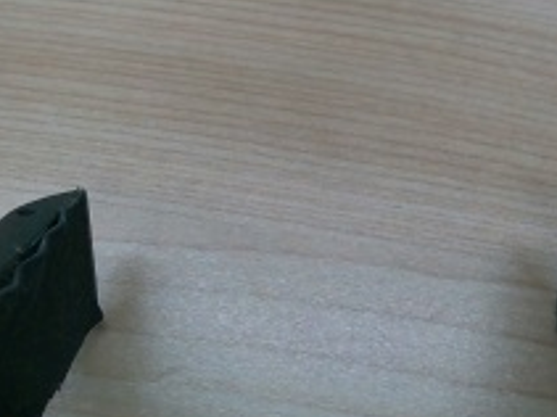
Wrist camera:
closest to lens, the surface at <191, 25> or the surface at <304, 410> - the surface at <304, 410>
the surface at <191, 328> camera depth - 104 mm
the surface at <9, 141> camera range - 120 mm
real distance the surface at <191, 25> to the surface at <465, 183> - 70 mm
